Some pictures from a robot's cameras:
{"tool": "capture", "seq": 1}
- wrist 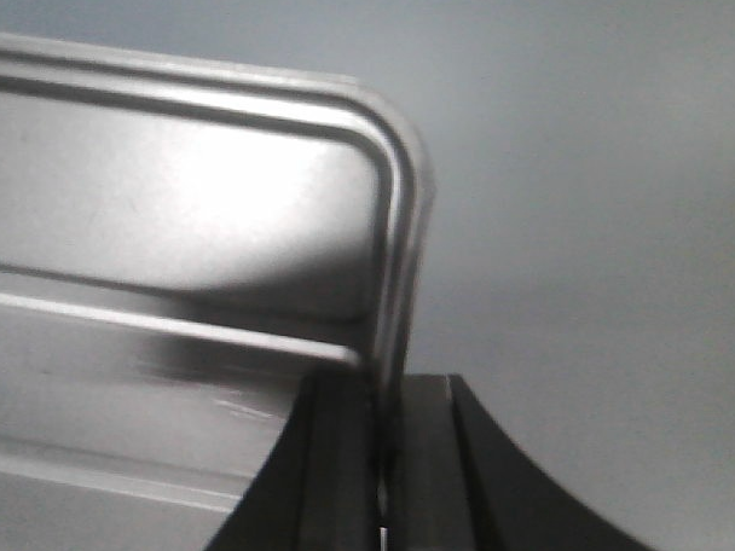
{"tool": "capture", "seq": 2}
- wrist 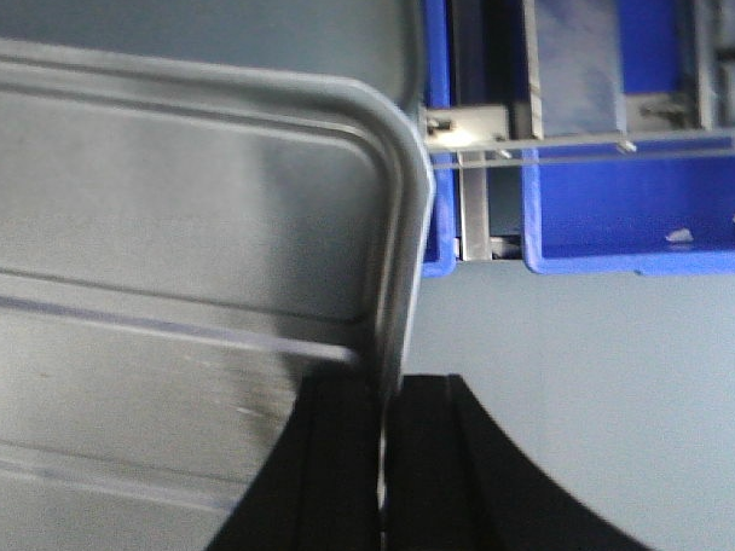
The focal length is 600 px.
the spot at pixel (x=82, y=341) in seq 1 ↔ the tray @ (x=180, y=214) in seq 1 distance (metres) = 0.037
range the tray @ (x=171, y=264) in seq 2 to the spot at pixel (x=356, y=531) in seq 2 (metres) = 0.083
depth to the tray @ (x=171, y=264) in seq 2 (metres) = 0.138
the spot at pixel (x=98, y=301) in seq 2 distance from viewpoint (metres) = 0.142
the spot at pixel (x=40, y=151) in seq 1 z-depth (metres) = 0.126
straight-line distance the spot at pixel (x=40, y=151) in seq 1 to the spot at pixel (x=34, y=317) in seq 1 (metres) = 0.036
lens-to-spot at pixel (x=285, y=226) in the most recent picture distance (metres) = 0.133
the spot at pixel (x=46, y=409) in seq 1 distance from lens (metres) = 0.141
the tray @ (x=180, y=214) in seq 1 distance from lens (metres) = 0.126
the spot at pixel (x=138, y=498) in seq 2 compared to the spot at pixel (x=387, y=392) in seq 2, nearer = spot at pixel (x=387, y=392) in seq 2
